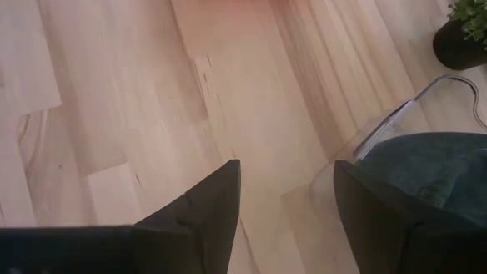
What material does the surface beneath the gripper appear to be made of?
Wood, or a wood-like material

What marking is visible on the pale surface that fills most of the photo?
The surface displays streaked grain lines.

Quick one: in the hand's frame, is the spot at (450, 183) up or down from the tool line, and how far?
5.6 cm down

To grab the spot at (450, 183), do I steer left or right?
right

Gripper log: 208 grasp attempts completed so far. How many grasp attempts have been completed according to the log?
According to the log, 208 grasp attempts have been completed.

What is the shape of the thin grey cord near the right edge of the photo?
Curved, like a loop

